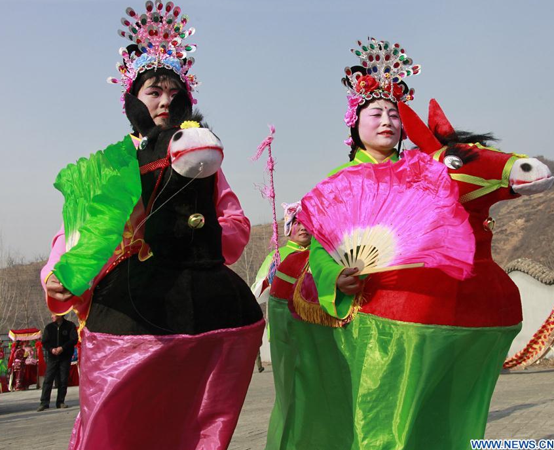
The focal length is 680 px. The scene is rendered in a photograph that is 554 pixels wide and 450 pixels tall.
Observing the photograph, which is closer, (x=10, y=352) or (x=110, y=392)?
(x=110, y=392)

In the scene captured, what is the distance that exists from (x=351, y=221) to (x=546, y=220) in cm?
4579

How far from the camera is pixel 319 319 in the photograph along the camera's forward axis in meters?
3.89

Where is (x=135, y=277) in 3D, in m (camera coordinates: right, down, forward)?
(-0.65, 0.24, 3.16)

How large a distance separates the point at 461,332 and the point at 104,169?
190 cm

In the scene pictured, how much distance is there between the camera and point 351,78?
462 cm

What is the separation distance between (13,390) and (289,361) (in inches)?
598

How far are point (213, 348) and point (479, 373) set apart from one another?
141 cm

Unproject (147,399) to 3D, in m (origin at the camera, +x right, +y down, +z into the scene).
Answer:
(-0.58, 0.79, 3.08)

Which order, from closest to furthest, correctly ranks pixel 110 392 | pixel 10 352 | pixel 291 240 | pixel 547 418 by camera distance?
pixel 110 392
pixel 291 240
pixel 547 418
pixel 10 352

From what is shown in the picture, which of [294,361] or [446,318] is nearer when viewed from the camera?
[446,318]

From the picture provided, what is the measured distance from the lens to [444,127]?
3.89m

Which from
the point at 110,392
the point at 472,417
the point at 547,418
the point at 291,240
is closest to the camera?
the point at 110,392

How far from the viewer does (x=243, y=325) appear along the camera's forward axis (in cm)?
329

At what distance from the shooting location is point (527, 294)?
16.8 metres

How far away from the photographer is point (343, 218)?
3725mm

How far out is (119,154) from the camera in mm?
3200

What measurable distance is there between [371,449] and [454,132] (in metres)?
1.78

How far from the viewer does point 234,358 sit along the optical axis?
3.26 m

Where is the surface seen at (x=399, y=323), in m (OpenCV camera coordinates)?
(0.61, 0.49, 3.43)

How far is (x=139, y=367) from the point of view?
3.02 m

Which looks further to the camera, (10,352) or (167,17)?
(10,352)

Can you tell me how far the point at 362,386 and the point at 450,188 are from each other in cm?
109
